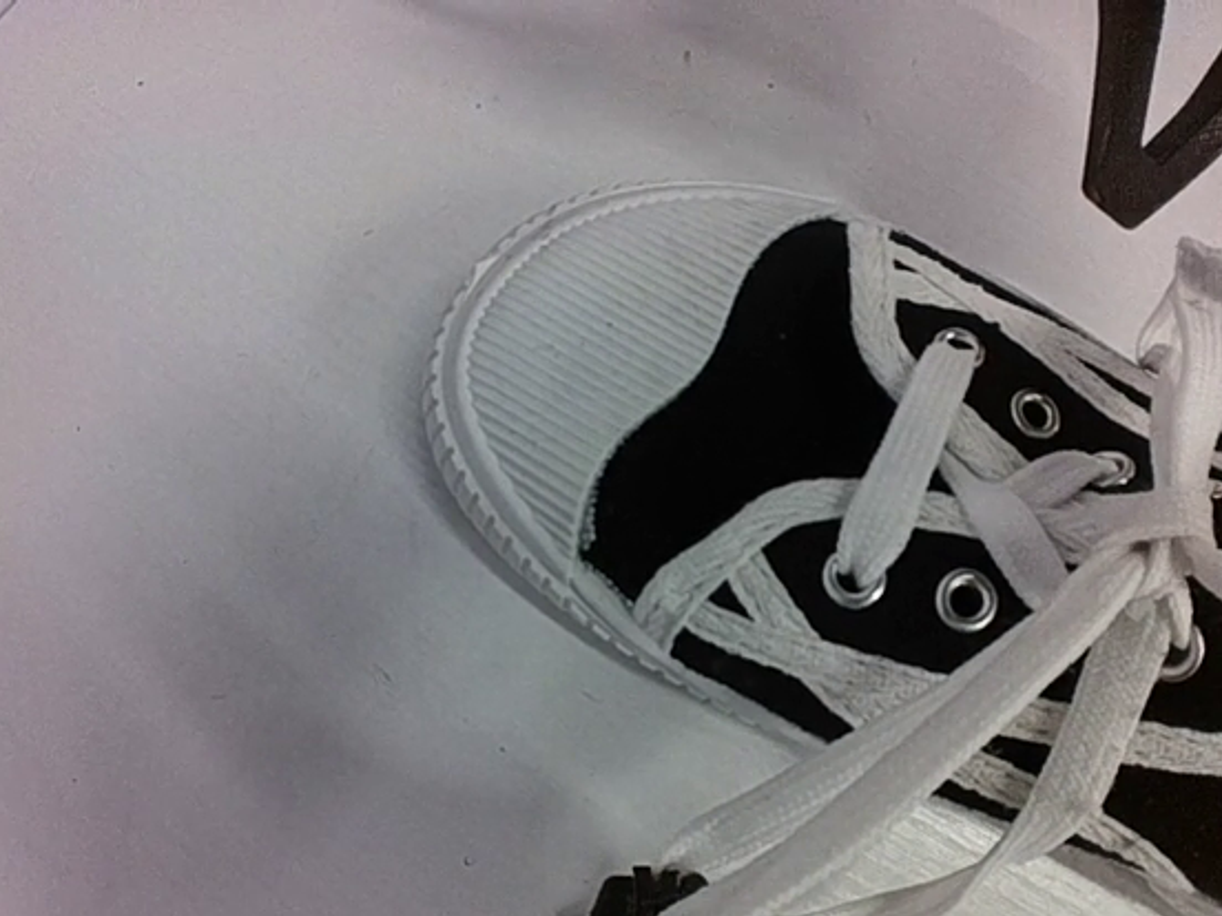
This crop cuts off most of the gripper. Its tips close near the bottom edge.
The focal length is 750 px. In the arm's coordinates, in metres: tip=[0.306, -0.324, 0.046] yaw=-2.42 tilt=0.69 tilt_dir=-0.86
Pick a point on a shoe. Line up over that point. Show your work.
Shoe: at (970, 552)
Where the gripper would land: (663, 838)
Error right in the image ≈ 0.041 m
Error up in the image ≈ 0.047 m
Image right, in the arm's axes = (cos(yaw), sin(yaw)) = (cos(-2.42), sin(-2.42)) = (-0.751, -0.661)
Image up, in the arm's axes = (-sin(yaw), cos(yaw)) = (0.661, -0.751)
Move = error right × image right + error up × image up = 0.041 × (-0.751, -0.661) + 0.047 × (0.661, -0.751) = (0.000, -0.062) m
Target = tip + move = (0.306, -0.324) + (0.000, -0.062) = (0.306, -0.386) m
Distance to move = √(0.000² + (-0.062)²) = 0.062 m
Lined up before moving (within 0.02 m)? 0.062 ≥ 0.02, so no
